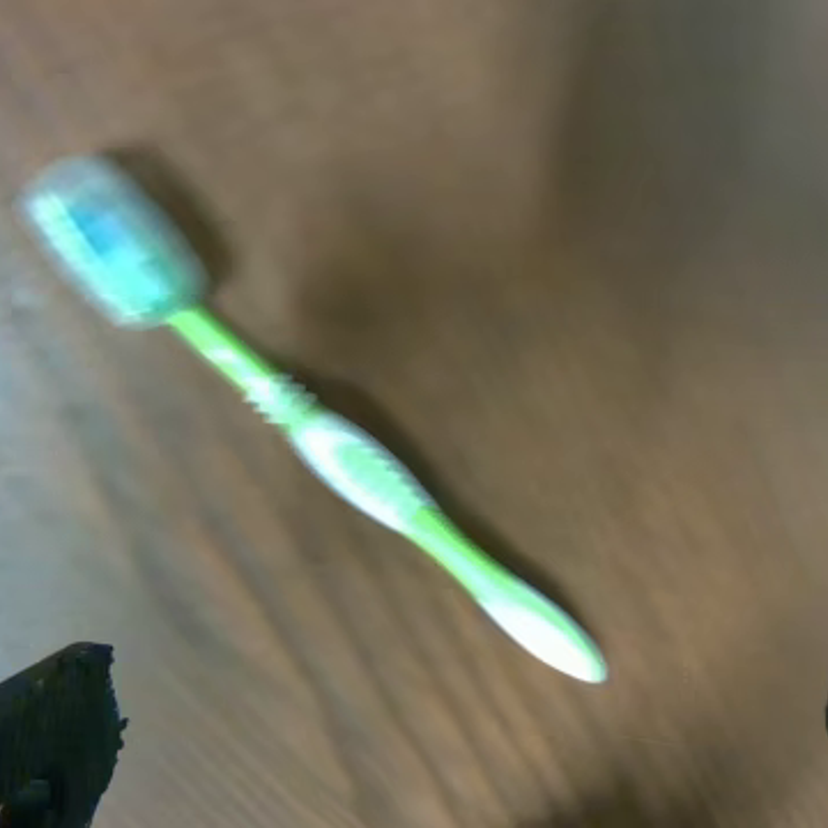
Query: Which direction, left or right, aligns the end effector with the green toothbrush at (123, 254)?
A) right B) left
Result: B)
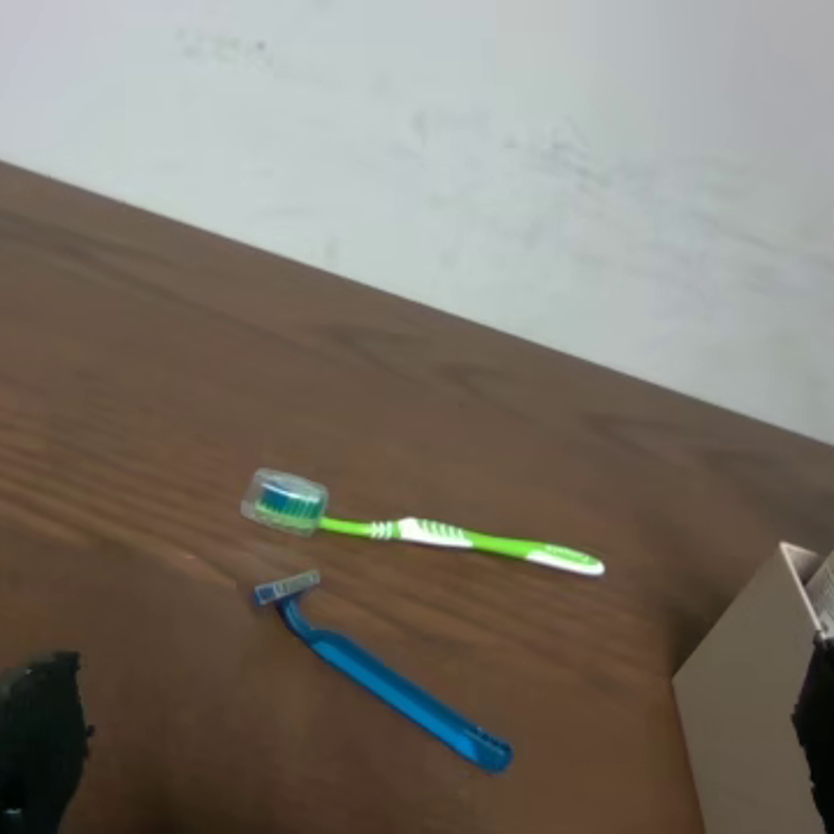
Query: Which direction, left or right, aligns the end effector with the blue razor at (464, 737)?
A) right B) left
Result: A)
